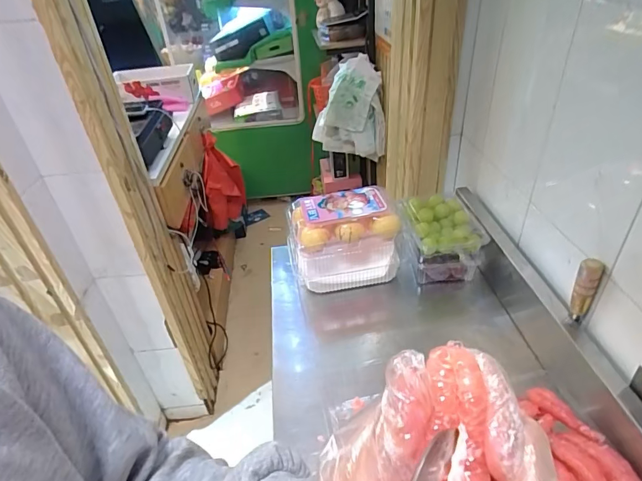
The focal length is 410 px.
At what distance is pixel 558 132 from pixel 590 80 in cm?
18.0

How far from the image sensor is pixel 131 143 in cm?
104.6

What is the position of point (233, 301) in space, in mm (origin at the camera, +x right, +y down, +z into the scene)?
(-416, 289, 1963)

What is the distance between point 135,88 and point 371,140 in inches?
38.10

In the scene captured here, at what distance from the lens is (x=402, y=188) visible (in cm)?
103.2

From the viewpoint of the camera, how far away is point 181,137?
134.5 centimetres

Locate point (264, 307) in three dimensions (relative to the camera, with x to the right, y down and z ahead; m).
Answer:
(-0.261, 0.307, 1.891)

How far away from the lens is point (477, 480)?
0.137 metres

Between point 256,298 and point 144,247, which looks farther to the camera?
point 256,298

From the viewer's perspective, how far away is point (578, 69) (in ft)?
4.290

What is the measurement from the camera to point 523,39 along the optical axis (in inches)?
29.97

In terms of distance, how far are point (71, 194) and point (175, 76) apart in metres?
0.782

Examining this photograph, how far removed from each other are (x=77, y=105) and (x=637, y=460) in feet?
3.517

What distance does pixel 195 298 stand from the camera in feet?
4.540

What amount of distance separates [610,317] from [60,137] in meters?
1.036

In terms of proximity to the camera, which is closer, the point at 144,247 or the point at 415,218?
the point at 415,218

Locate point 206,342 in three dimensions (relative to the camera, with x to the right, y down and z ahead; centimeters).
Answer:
(-40.2, 35.8, 144.0)

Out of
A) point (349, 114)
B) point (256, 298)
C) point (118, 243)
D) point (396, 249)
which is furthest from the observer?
point (256, 298)

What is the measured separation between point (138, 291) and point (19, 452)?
0.998 meters

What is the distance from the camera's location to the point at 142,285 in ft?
3.563

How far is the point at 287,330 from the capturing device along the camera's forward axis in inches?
28.70

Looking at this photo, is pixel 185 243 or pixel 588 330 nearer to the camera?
pixel 588 330

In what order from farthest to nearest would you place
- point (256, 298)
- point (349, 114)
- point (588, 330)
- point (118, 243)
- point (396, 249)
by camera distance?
point (256, 298)
point (349, 114)
point (118, 243)
point (396, 249)
point (588, 330)
